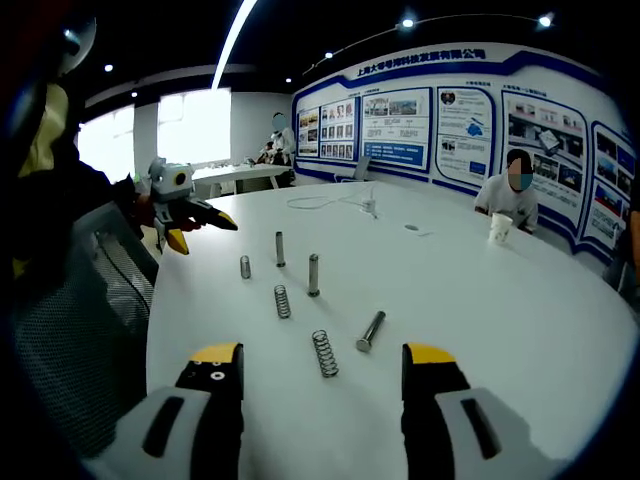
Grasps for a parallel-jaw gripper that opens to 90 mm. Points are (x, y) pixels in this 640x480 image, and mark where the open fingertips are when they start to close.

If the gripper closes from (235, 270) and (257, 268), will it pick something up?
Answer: Yes

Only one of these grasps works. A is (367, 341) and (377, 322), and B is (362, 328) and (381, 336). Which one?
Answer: B

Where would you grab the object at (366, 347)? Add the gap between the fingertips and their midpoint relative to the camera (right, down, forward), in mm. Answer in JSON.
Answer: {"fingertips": [[360, 325], [385, 337]], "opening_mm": 33, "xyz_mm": [55, 95, 218]}

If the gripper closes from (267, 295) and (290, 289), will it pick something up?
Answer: Yes

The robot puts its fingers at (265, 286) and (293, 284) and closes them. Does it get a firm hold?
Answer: No

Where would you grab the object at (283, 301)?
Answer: [[267, 305], [296, 301]]

